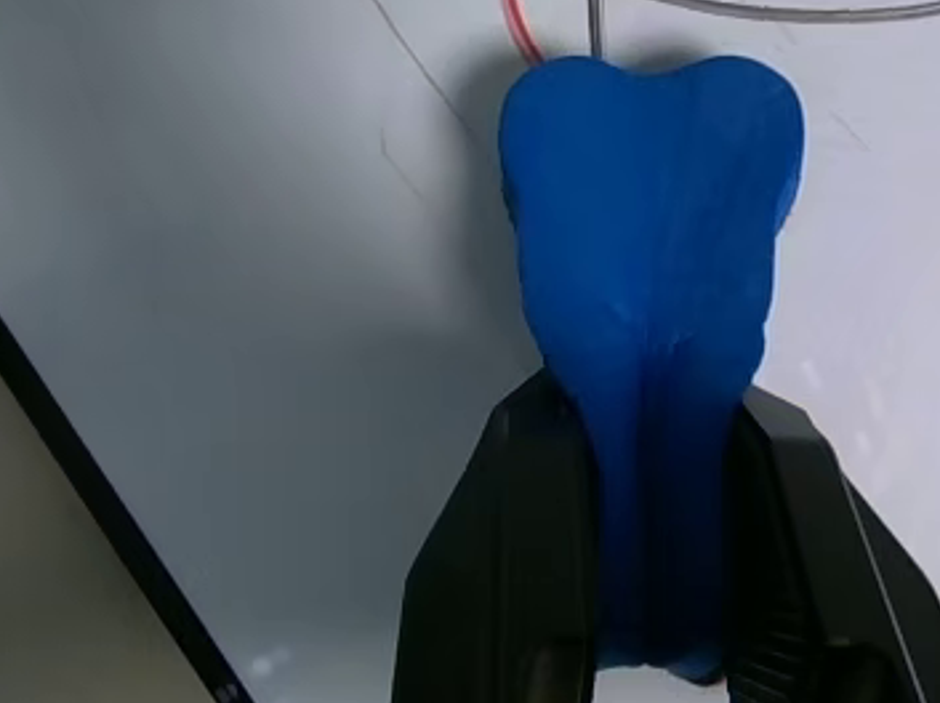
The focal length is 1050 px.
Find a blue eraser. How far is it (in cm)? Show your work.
Location: (651, 222)
Endpoints: (652, 73), (652, 661)
Size in the image = 661 − 73 = 588 px
Physical size ≈ 7.2 cm
Depth = focal length × physical size / size in the image = 1050 × 7.2 / 588 = 12.9 cm
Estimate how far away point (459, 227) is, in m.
0.158
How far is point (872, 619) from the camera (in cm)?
9.3
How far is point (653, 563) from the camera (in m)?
0.122
